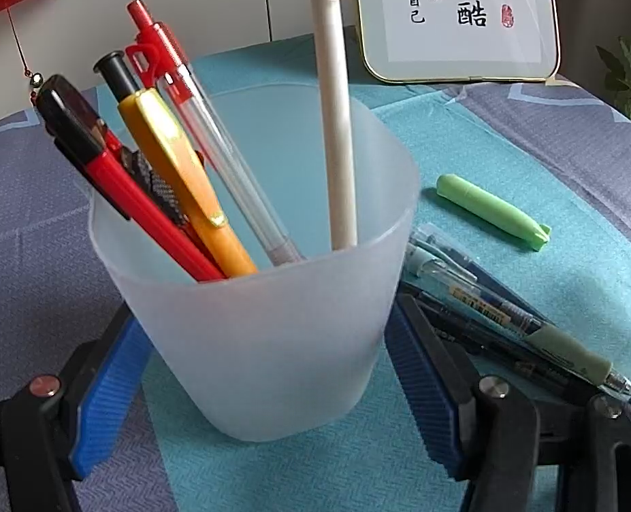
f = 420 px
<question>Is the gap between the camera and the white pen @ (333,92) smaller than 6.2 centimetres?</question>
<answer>no</answer>
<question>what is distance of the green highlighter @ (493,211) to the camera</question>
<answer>around 19.9 centimetres</answer>
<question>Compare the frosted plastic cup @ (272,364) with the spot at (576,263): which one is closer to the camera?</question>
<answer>the frosted plastic cup @ (272,364)</answer>
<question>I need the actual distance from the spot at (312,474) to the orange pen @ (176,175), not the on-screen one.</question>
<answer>around 10.6 centimetres</answer>
